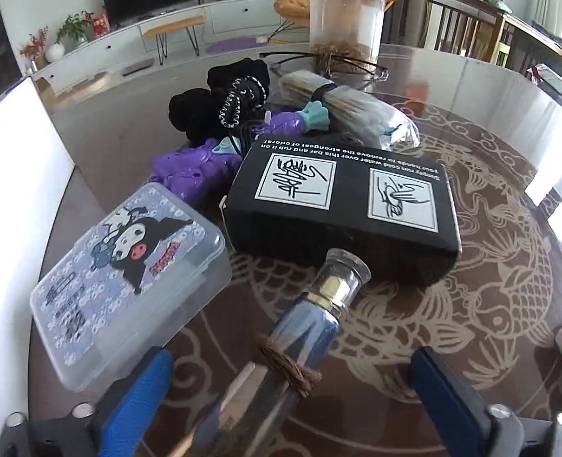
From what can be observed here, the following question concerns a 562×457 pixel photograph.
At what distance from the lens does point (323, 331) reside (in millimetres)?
96

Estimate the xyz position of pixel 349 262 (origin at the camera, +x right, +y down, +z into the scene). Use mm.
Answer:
(27, 13, 109)

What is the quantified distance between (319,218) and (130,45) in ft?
9.07

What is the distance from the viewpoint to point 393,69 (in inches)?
12.32

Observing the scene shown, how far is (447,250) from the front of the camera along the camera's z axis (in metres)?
0.10

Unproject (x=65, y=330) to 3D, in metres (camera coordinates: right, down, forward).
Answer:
(-0.087, 0.037, 0.085)

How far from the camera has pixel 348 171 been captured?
0.416ft

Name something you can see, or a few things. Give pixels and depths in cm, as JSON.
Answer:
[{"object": "gold tube", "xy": [250, 411], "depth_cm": 7.8}]

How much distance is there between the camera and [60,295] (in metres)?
0.09

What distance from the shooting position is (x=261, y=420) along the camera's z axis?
0.252ft

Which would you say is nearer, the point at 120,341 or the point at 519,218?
the point at 120,341

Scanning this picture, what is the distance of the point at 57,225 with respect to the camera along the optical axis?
167 mm

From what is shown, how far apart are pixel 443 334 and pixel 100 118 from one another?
14.62 inches

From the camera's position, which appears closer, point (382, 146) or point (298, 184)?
point (298, 184)

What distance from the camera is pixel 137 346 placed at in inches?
3.60

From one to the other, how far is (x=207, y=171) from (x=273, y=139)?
0.04 meters

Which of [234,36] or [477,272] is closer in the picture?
[477,272]

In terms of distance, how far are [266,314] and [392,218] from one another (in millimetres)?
68
